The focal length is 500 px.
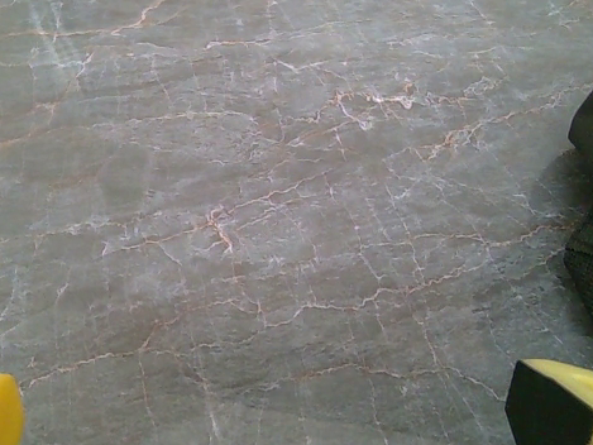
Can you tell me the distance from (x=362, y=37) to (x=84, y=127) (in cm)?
15.2

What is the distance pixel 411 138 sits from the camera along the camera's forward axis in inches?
8.80

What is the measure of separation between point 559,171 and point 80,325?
197 millimetres

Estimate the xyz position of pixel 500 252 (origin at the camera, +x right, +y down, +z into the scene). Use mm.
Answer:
(75, 11, 189)

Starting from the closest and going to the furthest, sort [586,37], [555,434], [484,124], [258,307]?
1. [555,434]
2. [258,307]
3. [484,124]
4. [586,37]

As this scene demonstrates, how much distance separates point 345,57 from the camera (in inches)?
10.12

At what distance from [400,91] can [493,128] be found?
0.150 ft

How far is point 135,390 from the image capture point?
0.520 ft

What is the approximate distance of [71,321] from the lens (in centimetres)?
17.2

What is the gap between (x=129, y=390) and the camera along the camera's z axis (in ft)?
0.520

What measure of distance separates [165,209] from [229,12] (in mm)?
145

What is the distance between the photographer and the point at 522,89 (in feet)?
0.793

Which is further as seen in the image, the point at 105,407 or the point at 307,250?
the point at 307,250

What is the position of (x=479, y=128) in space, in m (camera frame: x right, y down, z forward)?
(0.082, -0.042, 0.227)

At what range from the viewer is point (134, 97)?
240 millimetres

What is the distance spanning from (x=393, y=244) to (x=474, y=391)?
0.057 meters

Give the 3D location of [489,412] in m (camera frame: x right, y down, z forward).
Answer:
(0.058, 0.057, 0.157)

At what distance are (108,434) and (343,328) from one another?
0.082 metres

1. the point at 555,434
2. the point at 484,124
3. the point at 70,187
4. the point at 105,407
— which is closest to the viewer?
the point at 555,434

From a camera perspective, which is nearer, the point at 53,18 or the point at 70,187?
the point at 70,187

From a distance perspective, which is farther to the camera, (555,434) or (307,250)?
(307,250)

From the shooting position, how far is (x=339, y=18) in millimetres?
278

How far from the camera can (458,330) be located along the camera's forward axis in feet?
0.563
